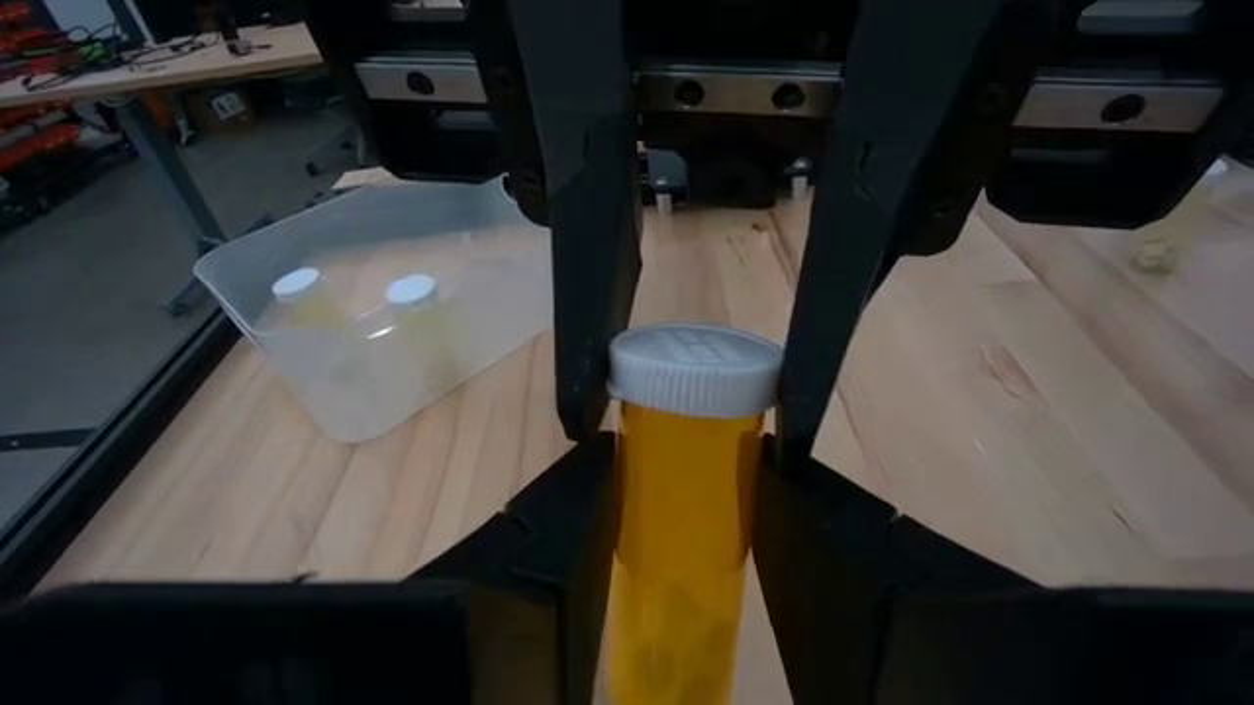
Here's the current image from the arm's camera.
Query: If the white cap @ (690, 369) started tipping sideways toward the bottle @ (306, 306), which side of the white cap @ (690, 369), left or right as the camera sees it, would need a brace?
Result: left
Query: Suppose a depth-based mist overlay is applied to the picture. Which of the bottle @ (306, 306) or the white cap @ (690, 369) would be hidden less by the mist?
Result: the white cap
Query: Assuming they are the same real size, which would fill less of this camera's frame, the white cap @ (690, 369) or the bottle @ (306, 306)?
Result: the bottle
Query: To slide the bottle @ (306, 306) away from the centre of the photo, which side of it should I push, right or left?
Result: right
